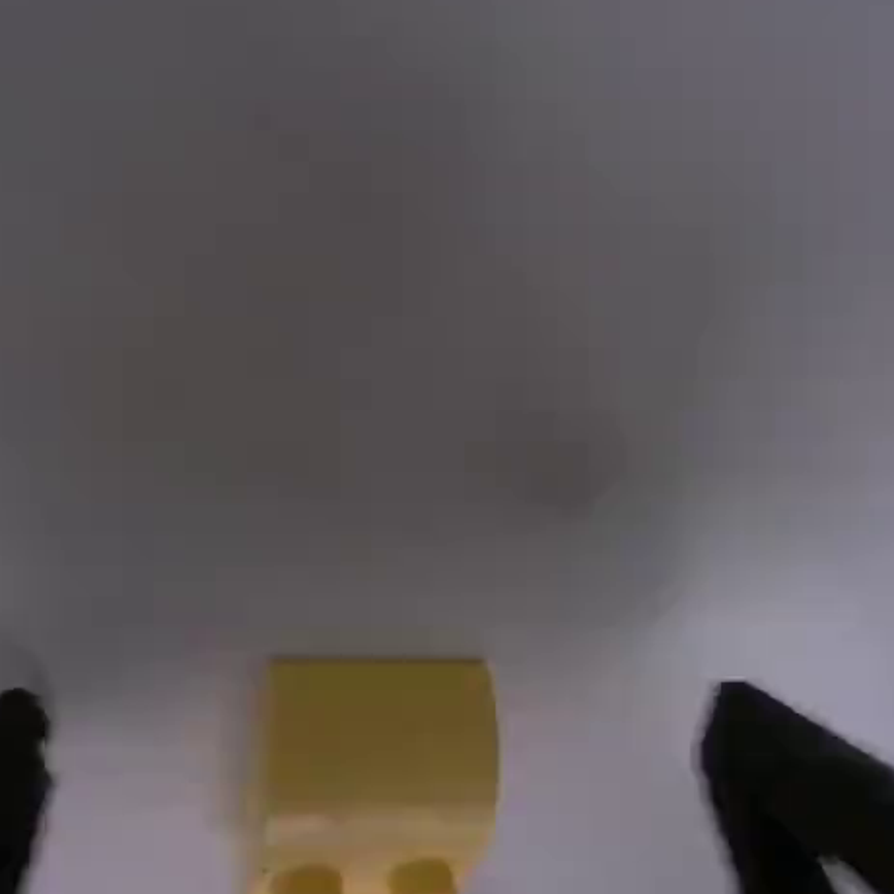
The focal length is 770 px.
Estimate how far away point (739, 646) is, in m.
0.122
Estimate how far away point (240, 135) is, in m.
0.063
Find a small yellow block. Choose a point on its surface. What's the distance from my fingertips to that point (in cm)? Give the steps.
Where the fingertips would meet: pixel (379, 729), depth ≈ 9.5 cm
Small yellow block: pixel (376, 762), depth ≈ 10.0 cm
Ahead = object depth - fingertip depth = 10.0 - 9.5 = 0.5 cm
Right of the fingertips ≈ 0.0 cm
Down from the fingertips ≈ 0.6 cm
Distance = √(ahead² + right² + down²) = √(0.5² + 0.0² + 0.6²) = 0.8 cm
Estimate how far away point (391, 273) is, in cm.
7.3
